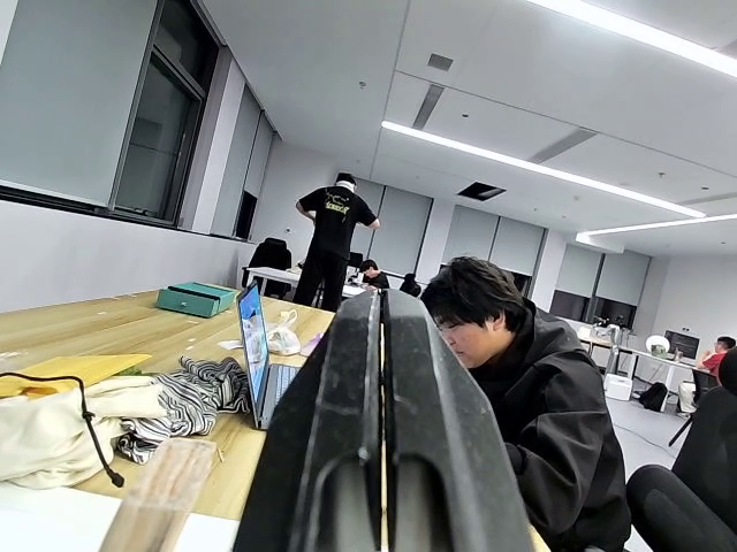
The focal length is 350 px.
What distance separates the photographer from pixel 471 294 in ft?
2.561

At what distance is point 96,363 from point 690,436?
1.282 m

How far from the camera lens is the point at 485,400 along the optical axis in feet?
0.208

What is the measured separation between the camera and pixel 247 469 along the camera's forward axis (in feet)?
1.551

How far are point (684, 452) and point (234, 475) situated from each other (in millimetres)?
1063

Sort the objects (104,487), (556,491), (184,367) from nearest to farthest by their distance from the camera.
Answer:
(104,487) < (556,491) < (184,367)

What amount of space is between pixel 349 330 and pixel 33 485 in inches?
19.49

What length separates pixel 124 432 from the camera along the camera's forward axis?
453 mm

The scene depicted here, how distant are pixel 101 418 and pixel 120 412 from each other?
0.063ft

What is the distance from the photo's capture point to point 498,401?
0.772 metres

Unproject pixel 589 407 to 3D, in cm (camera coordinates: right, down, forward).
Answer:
(41.0, 22.5, 66.9)

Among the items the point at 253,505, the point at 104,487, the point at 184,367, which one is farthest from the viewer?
the point at 184,367

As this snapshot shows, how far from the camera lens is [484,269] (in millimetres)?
806

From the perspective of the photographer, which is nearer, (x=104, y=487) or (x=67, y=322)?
(x=104, y=487)

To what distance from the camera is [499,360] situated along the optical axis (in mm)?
803

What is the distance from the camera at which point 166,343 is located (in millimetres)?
908

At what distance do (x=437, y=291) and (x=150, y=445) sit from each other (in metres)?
0.602

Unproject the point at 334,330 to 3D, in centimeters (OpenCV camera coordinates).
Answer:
(-0.8, 0.8, 7.1)

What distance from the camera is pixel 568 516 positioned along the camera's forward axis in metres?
0.549

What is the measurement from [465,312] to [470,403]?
73.8 centimetres

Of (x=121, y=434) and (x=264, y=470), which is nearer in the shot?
(x=264, y=470)

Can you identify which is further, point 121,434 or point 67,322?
point 67,322

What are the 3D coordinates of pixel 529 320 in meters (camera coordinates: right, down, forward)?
(0.360, 0.070, 0.811)
